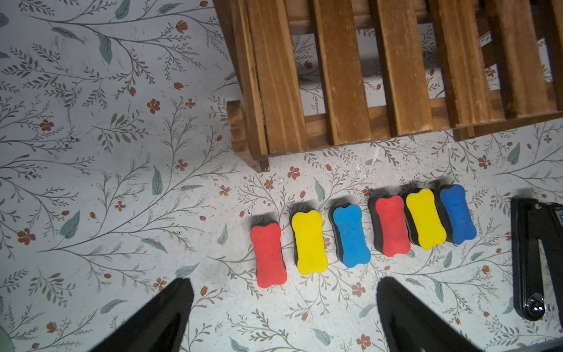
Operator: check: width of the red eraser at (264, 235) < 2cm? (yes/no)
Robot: No
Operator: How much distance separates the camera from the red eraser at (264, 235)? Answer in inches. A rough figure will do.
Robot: Around 9in
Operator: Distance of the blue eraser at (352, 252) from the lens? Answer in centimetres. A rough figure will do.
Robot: Around 24cm
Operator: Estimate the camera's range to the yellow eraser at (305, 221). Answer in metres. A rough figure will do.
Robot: Around 0.24m
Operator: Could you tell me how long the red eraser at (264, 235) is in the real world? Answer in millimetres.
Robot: Around 66mm
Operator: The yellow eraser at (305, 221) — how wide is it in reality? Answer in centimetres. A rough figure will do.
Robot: Around 3cm
